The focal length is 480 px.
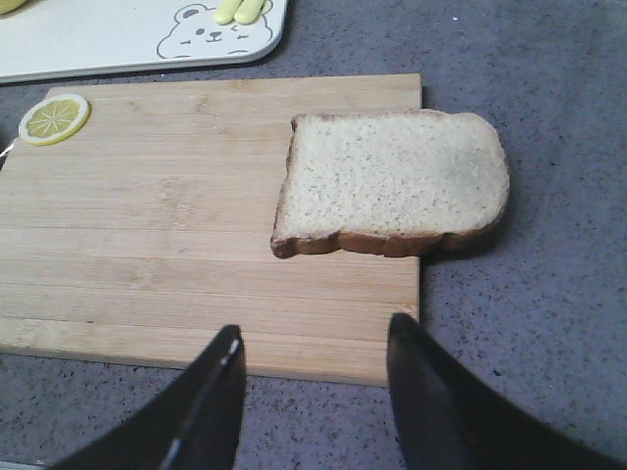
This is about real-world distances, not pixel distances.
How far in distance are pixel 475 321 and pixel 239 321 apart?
13.1cm

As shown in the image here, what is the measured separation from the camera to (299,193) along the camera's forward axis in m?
0.30

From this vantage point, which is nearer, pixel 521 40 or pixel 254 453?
pixel 254 453

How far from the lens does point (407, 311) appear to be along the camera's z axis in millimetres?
260

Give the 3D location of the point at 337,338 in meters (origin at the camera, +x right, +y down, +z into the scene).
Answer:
(0.014, 0.061, 0.258)

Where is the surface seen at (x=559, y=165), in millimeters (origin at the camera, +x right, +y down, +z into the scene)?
(164, -38, 320)

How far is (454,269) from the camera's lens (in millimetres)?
288

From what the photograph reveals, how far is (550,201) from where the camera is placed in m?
0.30

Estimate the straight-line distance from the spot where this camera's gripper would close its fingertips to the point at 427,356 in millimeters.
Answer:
33

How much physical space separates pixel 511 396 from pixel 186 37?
41.4 centimetres

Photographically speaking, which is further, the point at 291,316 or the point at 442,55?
the point at 442,55

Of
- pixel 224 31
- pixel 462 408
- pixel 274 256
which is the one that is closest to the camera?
pixel 462 408

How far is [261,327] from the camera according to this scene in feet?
0.88

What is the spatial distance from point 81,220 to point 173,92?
13.4 cm

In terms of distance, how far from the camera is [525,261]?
0.28 m

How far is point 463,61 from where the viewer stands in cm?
39.5

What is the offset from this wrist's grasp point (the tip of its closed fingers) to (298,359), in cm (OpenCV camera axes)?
(-0.9, 4.0, 13.8)

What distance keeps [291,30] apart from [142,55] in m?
0.14

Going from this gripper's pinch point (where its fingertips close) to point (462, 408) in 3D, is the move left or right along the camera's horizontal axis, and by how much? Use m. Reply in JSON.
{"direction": "right", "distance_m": 0.020}

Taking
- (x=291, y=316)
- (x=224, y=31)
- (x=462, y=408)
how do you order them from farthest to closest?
(x=224, y=31) > (x=291, y=316) > (x=462, y=408)

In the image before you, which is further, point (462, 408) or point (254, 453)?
point (254, 453)

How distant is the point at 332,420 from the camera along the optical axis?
25.0 cm

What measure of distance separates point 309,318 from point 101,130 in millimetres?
240

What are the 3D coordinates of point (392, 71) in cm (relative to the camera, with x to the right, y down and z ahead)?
(6.8, -12.6, 40.1)

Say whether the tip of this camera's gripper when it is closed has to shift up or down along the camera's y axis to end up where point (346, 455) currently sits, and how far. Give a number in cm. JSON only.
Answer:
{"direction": "down", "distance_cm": 8.2}

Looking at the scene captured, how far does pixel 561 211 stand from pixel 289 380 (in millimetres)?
194

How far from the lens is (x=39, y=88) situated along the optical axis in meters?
0.46
